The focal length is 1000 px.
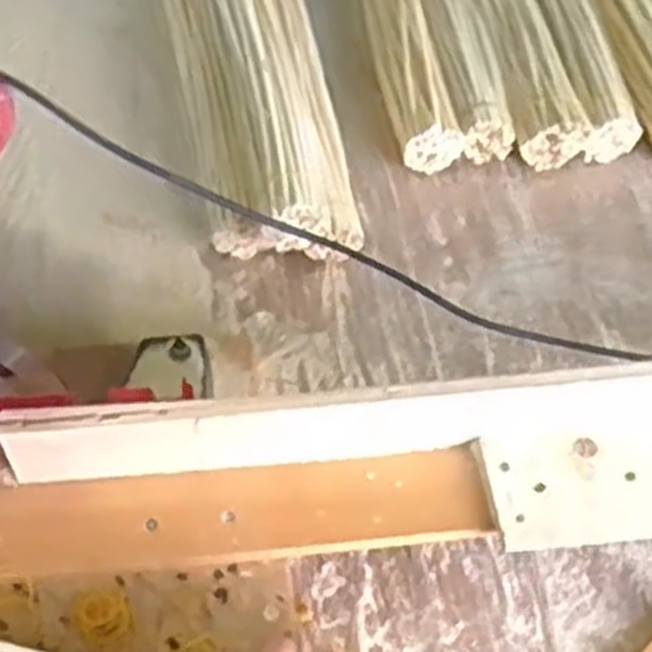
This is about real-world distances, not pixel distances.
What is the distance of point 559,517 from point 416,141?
0.448 meters

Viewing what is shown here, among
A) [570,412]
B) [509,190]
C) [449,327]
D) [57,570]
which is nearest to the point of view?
[57,570]

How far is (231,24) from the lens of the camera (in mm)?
989

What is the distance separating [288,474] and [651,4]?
2.409 feet

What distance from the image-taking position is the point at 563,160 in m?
0.977

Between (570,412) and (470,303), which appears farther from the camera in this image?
(470,303)

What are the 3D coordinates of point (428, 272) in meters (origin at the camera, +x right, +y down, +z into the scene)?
(0.092, -0.048, 0.906)

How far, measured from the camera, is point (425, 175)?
0.980 m

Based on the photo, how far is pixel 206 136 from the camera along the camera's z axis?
3.042 ft

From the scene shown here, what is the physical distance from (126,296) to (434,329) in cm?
26.8

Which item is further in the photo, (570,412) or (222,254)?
(222,254)

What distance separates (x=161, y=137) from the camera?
3.281 ft

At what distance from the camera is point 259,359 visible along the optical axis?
84.4 cm

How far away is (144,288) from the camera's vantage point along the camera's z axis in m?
0.874

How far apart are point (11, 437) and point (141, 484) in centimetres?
8.4

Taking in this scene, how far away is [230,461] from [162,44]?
60.2 cm

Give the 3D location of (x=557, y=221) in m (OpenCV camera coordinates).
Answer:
(0.220, -0.100, 0.958)

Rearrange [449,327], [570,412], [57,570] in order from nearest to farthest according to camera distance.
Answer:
1. [57,570]
2. [570,412]
3. [449,327]

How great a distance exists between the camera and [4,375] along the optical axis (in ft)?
2.369

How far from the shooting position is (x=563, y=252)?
0.936 m

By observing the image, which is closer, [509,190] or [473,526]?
[473,526]

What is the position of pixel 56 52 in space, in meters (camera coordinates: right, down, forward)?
(-0.291, -0.295, 1.083)

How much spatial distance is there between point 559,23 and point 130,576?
29.95 inches
